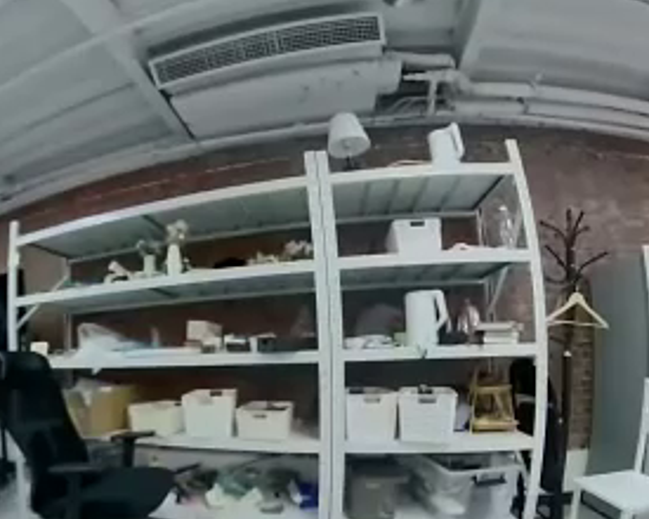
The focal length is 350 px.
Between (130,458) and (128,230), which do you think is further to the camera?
(128,230)

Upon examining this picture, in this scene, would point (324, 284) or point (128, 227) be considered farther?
point (128, 227)

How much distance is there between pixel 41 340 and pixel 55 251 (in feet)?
2.537

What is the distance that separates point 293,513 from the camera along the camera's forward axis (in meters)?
1.588

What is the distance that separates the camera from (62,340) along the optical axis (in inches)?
87.46

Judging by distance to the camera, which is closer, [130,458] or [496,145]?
[130,458]

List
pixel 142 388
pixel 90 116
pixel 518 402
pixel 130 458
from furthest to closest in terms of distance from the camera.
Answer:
pixel 90 116 > pixel 142 388 > pixel 518 402 > pixel 130 458

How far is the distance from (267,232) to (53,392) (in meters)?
1.670

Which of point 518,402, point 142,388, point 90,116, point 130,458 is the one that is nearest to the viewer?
point 130,458

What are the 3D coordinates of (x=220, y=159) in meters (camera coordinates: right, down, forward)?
(-0.728, -0.771, 2.655)

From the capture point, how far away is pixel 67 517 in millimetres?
827

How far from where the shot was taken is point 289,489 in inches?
70.11

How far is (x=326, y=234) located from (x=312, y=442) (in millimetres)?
987

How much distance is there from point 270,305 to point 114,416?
1210 mm

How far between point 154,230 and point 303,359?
1.301 meters

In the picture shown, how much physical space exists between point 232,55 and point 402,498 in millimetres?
2659

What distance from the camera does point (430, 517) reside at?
5.193 feet

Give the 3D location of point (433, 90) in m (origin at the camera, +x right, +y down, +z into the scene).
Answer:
(0.704, -1.046, 2.344)

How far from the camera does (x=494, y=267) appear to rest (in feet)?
6.824

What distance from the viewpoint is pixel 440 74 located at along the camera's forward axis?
7.468 ft

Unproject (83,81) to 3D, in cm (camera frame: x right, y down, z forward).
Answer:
(-154.8, -138.0, 214.0)

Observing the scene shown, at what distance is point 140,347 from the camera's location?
1.862 metres

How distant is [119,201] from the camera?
2.610m
